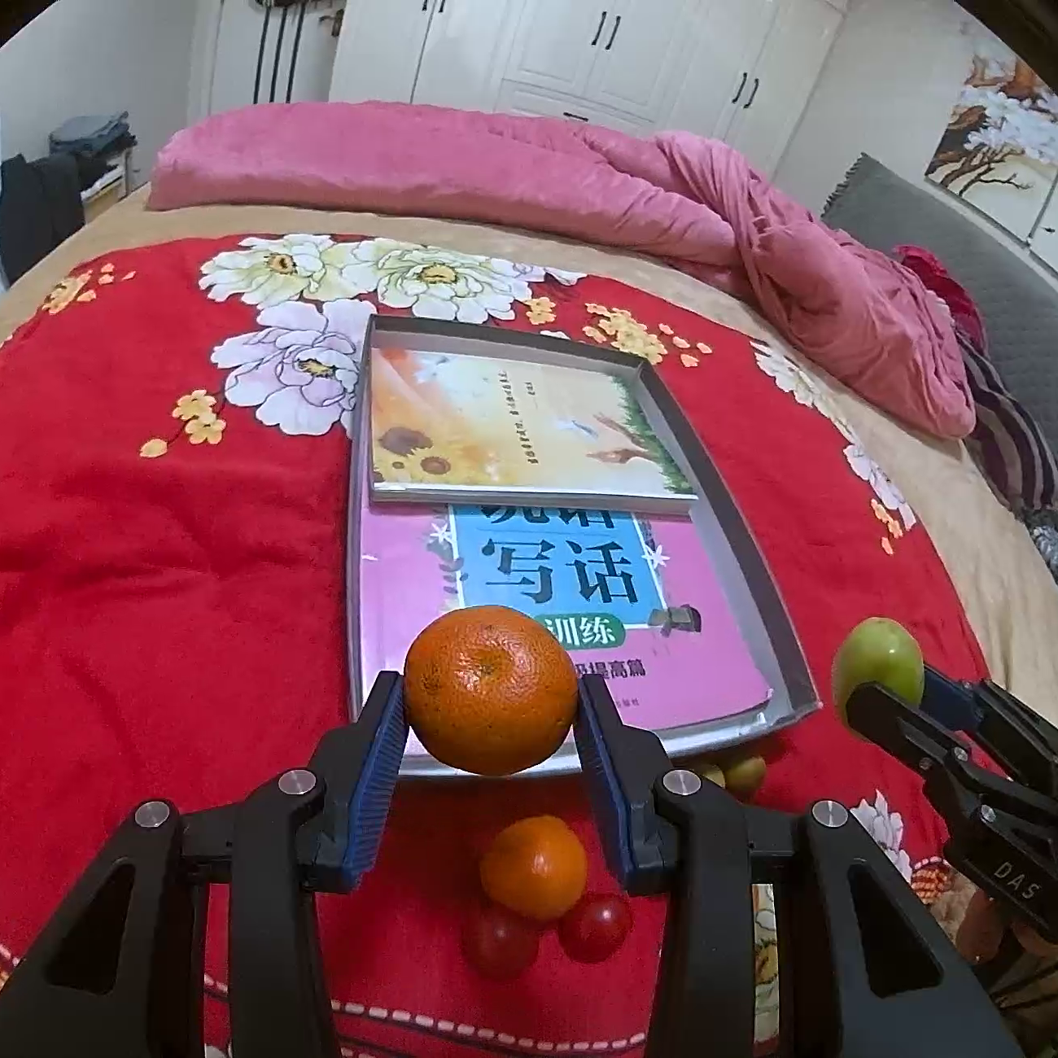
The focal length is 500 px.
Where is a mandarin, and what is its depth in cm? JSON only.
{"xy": [489, 688], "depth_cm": 9.9}
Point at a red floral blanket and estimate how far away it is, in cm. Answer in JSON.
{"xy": [100, 615], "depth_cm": 18.5}
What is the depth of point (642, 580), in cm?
27.0
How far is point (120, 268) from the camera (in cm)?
32.0
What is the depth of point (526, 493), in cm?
27.0
